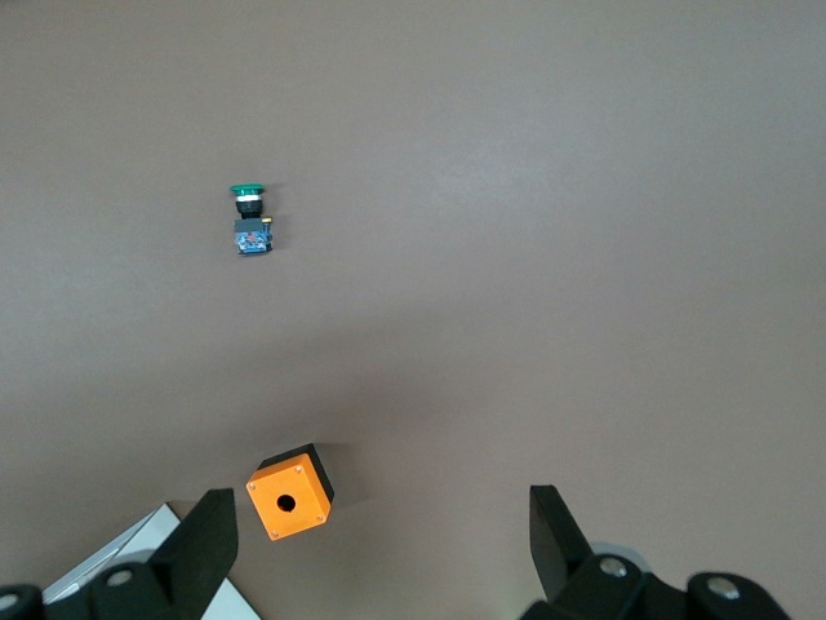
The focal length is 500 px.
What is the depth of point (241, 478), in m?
0.642
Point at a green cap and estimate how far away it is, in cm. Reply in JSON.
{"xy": [253, 187], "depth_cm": 56.5}
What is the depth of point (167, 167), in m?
0.584
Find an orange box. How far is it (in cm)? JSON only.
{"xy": [291, 490], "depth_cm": 58.0}
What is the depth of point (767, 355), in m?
0.606
